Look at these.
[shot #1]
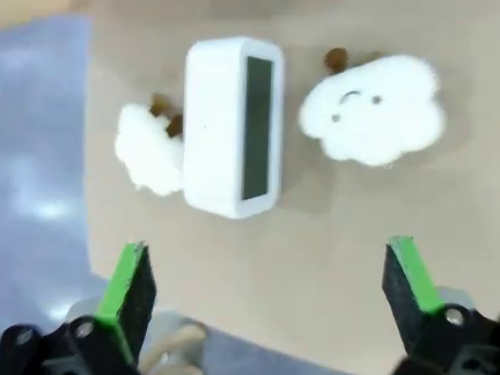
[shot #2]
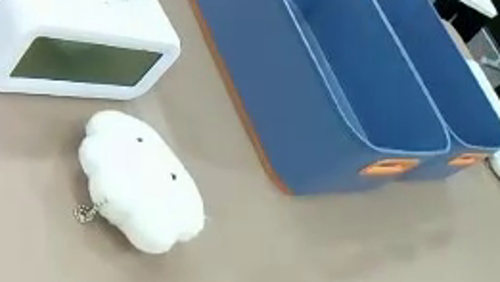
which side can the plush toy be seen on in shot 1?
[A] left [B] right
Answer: [B]
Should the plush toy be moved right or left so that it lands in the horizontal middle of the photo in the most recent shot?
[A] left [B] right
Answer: [B]
